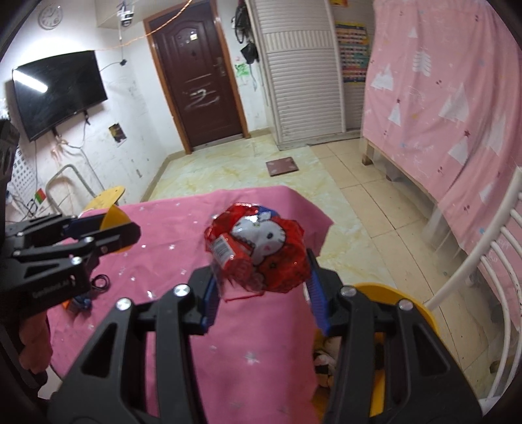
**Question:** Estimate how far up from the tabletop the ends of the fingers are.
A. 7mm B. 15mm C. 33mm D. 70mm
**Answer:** D.

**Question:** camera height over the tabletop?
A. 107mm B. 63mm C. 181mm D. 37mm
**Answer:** C.

